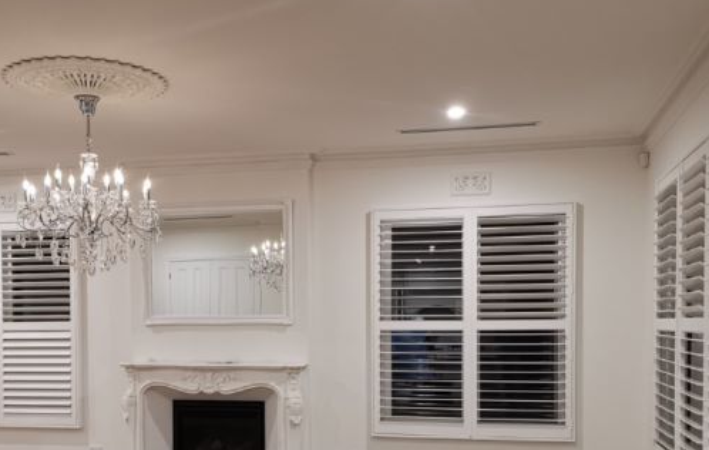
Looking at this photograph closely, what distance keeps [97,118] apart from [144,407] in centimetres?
256

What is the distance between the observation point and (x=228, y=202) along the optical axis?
6.28 m

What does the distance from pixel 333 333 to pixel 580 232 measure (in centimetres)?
213

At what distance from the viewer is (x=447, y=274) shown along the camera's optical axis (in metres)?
5.98

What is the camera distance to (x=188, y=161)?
629cm

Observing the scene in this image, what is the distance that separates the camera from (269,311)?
620 centimetres

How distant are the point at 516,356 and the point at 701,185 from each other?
90.1 inches

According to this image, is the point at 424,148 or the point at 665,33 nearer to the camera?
the point at 665,33

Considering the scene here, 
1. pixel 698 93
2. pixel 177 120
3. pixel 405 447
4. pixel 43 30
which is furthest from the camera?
pixel 405 447

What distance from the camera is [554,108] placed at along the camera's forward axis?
16.0 feet

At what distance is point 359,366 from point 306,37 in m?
3.31

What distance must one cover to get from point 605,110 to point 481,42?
1.70 metres

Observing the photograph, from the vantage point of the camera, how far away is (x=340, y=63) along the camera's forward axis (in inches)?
152

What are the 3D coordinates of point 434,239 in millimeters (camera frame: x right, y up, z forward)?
(648, -122, 6016)

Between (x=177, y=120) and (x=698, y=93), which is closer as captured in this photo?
(x=698, y=93)

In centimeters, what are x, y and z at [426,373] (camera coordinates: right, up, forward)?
(58, -120, 597)

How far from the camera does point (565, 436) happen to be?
570 centimetres

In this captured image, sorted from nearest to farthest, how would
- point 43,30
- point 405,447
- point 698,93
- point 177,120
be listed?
point 43,30
point 698,93
point 177,120
point 405,447

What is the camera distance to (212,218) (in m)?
6.30

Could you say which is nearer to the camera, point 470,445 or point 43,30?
point 43,30

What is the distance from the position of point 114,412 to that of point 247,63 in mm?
3886

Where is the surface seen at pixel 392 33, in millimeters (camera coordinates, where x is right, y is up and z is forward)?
(172, 873, 3452)

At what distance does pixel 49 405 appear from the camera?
652 centimetres
